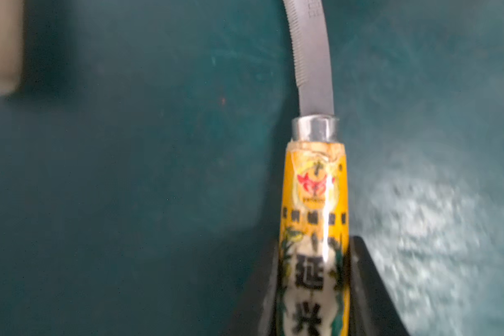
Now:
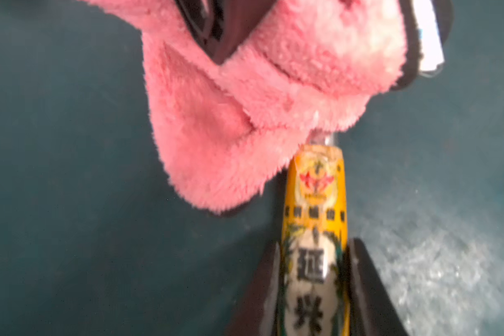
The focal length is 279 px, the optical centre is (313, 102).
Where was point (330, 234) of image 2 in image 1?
moved
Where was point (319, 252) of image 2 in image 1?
moved
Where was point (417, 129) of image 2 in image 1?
out of view
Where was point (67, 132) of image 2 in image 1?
[174, 287]
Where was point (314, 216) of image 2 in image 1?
moved
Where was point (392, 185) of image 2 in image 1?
out of view
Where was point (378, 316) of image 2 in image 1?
on the gripper
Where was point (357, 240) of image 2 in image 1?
on the gripper
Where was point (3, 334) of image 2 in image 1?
out of view
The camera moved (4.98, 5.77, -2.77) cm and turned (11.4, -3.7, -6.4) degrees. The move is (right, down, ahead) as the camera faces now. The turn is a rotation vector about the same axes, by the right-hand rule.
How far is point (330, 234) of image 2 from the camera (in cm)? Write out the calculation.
Match in image 1: it moved, so can't triangulate
Depth by eye ≈ 7.7 cm
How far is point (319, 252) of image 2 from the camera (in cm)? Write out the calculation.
Match in image 1: it moved, so can't triangulate
Depth by eye ≈ 7.5 cm
